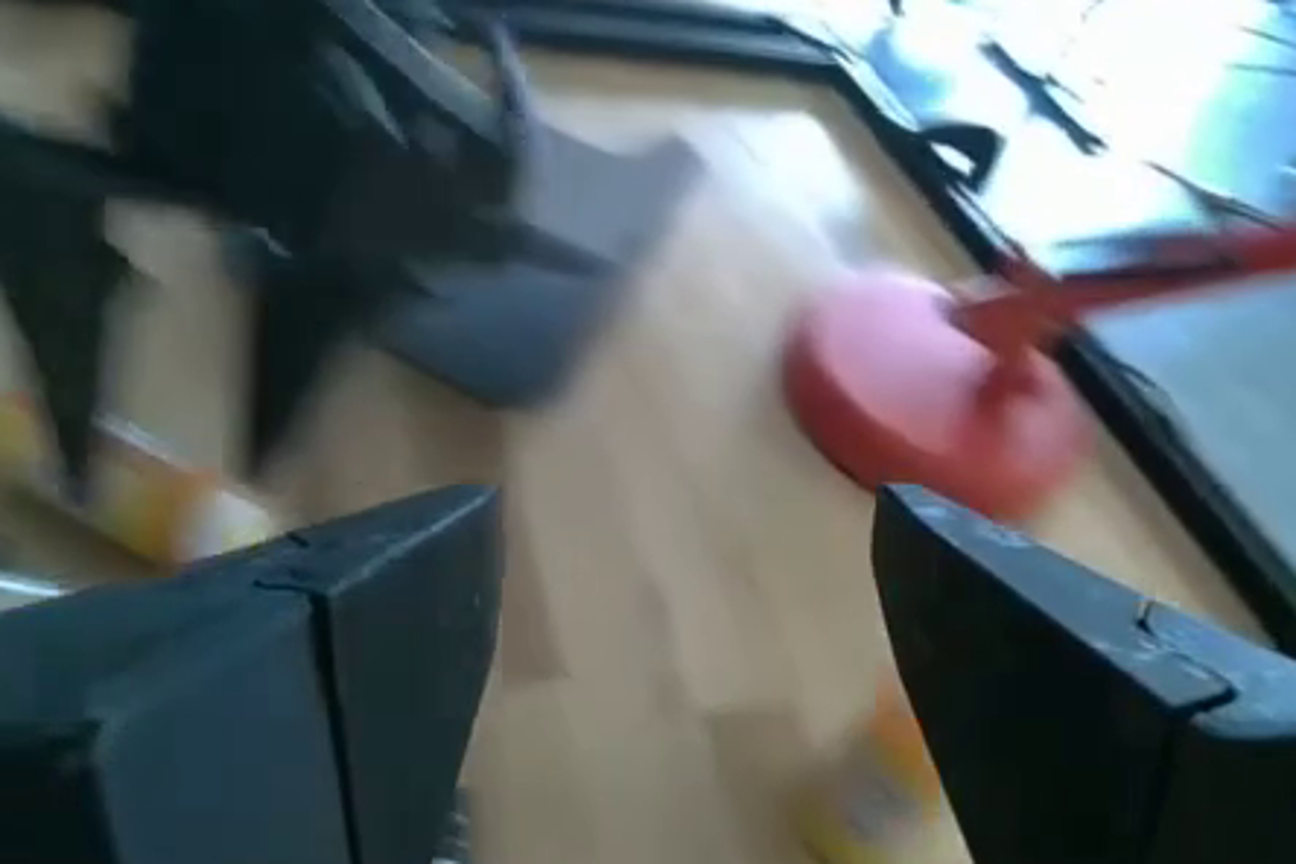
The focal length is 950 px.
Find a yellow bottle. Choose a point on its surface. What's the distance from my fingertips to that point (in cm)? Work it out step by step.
Where the fingertips would meet: at (704, 519), depth ≈ 10.9 cm
Yellow bottle: at (170, 515), depth ≈ 29.5 cm
Ahead = object depth - fingertip depth = 29.5 - 10.9 = 18.6 cm
Right of the fingertips ≈ -14.9 cm
Down from the fingertips ≈ 3.1 cm
Straight-line distance = √(ahead² + right² + down²) = √(18.6² + (-14.9)² + 3.1²) = 24.0 cm
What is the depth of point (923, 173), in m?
0.634
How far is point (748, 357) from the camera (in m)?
0.469
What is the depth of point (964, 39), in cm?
325.8
